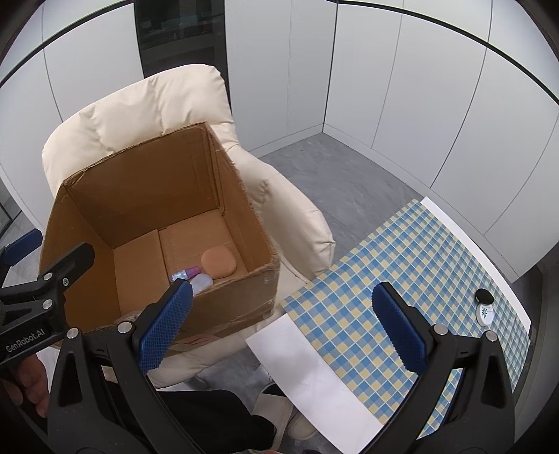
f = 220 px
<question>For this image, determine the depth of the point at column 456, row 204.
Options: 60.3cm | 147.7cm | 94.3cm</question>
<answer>94.3cm</answer>
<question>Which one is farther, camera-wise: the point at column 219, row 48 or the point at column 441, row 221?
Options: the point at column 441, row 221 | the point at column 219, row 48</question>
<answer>the point at column 219, row 48</answer>
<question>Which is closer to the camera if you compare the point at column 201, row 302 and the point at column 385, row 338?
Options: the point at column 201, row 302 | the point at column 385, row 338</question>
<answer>the point at column 201, row 302</answer>
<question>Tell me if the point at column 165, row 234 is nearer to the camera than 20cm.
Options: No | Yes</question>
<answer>No</answer>
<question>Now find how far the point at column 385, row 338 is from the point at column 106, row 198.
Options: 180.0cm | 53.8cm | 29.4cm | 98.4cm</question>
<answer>53.8cm</answer>
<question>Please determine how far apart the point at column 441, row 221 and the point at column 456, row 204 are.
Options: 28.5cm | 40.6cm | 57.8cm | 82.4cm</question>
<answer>82.4cm</answer>
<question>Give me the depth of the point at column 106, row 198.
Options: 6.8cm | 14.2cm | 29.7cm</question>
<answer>29.7cm</answer>
